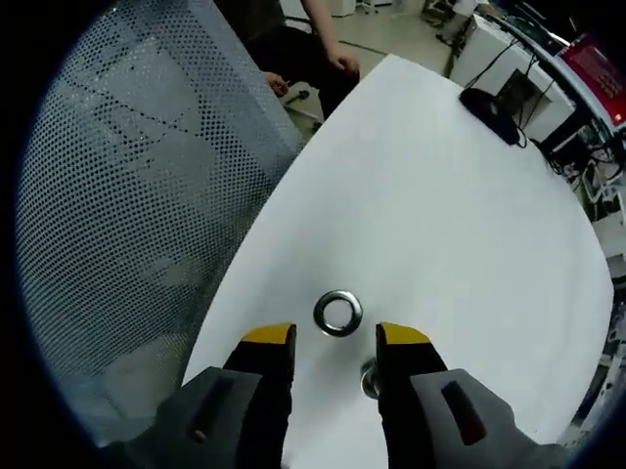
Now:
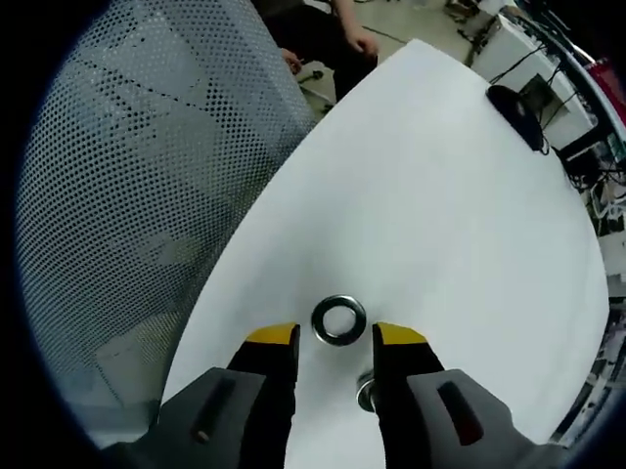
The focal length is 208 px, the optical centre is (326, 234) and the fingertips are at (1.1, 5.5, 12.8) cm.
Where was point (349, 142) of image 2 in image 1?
[337, 156]
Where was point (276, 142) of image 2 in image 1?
[270, 163]
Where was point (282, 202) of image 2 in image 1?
[280, 215]
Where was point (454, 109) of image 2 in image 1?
[430, 117]
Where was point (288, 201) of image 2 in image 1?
[285, 214]
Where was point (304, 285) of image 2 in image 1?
[306, 286]
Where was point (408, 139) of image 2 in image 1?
[389, 149]
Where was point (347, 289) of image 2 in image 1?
[344, 285]
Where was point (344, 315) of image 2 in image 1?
[342, 308]
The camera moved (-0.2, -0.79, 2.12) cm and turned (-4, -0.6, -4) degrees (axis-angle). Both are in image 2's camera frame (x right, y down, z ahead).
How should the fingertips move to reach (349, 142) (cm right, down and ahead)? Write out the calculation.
Match in image 1: (337, 156)
Lens distortion: small
Corrected for the turn = (337, 156) rotated by (4, 0.6, 4) degrees = (346, 140)
Parallax in x = 346 - 349 = -3 px, too small to triangulate
Depth by eye ≈ 15.2 cm
Right of the camera ≈ 1.8 cm
Down from the camera ≈ -7.3 cm
Offset = (right, down, depth) - fingertips = (1.8, -7.3, 15.2) - (1.1, 5.5, 12.8) = (0.7, -12.8, 2.4) cm
Is that point where the fingertips would close? no
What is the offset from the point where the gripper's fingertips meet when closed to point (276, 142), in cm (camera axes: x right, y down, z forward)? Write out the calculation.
Match in image 1: (270, 163)
Lens distortion: small
Corrected for the turn = (270, 163) rotated by (4, 0.6, 4) degrees = (277, 143)
Parallax in x = 277 - 276 = 1 px, too small to triangulate
Depth by eye ≈ 15.3 cm
Right of the camera ≈ -4.1 cm
Down from the camera ≈ -7.5 cm
Offset = (right, down, depth) - fingertips = (-4.1, -7.5, 15.3) - (1.1, 5.5, 12.8) = (-5.2, -13.0, 2.5) cm
Is that point where the fingertips would close? no
